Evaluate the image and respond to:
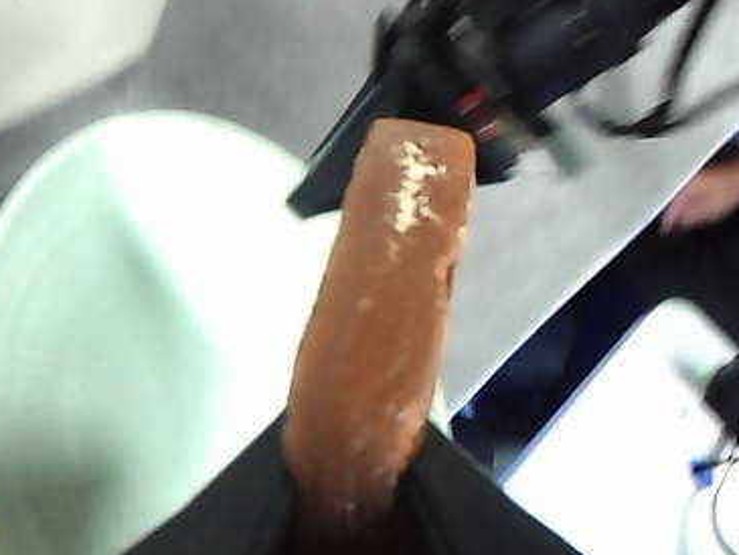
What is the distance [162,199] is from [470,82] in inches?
6.60

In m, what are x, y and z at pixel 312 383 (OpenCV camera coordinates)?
(-0.006, 0.012, 0.102)

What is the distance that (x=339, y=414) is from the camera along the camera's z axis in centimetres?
10.0

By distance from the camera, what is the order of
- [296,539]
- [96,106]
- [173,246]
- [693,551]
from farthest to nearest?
[693,551], [96,106], [173,246], [296,539]

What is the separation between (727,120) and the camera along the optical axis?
774 millimetres

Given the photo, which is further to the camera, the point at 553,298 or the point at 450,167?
the point at 553,298

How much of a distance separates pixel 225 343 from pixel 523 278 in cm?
23.5

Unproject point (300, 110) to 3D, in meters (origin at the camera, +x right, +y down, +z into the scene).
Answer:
(-0.043, -0.103, 0.562)

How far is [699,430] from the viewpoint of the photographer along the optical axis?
1.902 ft

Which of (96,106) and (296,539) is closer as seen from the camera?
(296,539)

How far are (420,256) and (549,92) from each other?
225 mm

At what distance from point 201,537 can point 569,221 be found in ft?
1.845

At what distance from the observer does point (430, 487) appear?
0.101m

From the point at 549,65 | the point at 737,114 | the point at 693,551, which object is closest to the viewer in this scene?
the point at 549,65

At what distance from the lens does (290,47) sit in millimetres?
584

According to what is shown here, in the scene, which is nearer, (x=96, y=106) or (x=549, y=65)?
(x=549, y=65)

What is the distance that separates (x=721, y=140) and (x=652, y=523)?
361 millimetres

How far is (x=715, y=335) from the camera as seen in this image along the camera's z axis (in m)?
0.632

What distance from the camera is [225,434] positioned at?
395 millimetres

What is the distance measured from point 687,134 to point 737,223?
0.482 metres

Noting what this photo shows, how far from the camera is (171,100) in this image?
52.1 cm

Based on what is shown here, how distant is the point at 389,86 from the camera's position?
0.328 metres

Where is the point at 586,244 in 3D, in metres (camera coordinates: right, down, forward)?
(0.147, -0.023, 0.625)
